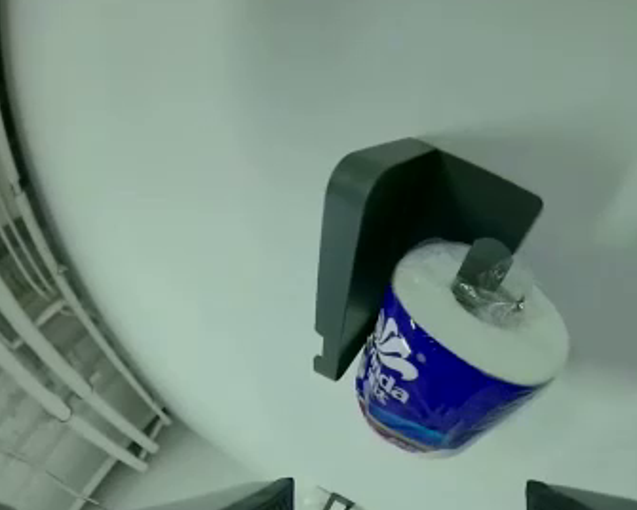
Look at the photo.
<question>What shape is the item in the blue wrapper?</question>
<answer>It is a short cylinder.</answer>
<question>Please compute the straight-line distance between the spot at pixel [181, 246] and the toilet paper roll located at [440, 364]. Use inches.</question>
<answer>17.8 in</answer>
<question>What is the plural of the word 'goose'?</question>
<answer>Geese</answer>
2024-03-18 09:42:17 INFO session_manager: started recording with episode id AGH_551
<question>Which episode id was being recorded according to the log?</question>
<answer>AGH_551</answer>
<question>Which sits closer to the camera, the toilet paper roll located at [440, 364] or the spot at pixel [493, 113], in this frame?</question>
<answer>the toilet paper roll located at [440, 364]</answer>
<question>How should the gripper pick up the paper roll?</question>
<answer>Grip it gently around its sides so the paper doesn't get crushed and the wrapper doesn't tear.</answer>
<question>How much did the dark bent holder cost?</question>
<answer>Can't tell from a photo.</answer>
